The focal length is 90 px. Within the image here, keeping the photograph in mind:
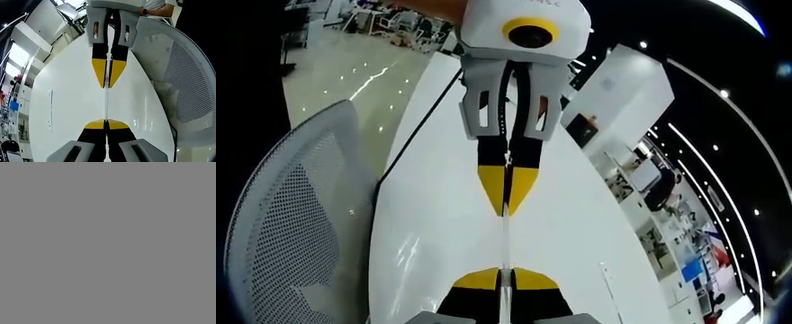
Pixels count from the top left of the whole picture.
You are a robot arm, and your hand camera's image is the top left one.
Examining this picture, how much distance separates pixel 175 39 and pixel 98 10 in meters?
0.215

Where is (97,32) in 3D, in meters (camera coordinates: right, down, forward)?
(-0.015, -0.073, 0.115)

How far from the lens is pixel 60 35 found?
11.973ft

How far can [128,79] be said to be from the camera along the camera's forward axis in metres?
0.328

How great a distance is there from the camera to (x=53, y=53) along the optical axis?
304.5 cm

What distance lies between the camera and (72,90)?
0.440 metres

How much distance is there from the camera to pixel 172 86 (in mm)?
217

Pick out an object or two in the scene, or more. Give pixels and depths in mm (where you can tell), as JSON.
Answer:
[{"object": "grey mesh office chair", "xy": [188, 87]}, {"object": "clear plastic zip bag", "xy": [106, 103]}, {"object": "thin flat strip", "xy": [49, 109], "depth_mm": 472}, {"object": "white table", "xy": [69, 103], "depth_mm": 411}]

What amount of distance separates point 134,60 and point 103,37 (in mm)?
263

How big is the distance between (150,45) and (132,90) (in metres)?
0.175

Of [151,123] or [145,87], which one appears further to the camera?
[145,87]

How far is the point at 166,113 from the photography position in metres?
0.223

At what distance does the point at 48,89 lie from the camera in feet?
1.911

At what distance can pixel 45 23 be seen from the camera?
2772mm

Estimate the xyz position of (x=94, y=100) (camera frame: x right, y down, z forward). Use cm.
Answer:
(-5.5, 8.2, 35.4)

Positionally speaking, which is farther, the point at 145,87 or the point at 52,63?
the point at 52,63

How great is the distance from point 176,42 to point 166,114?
219 millimetres

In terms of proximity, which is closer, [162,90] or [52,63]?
[162,90]
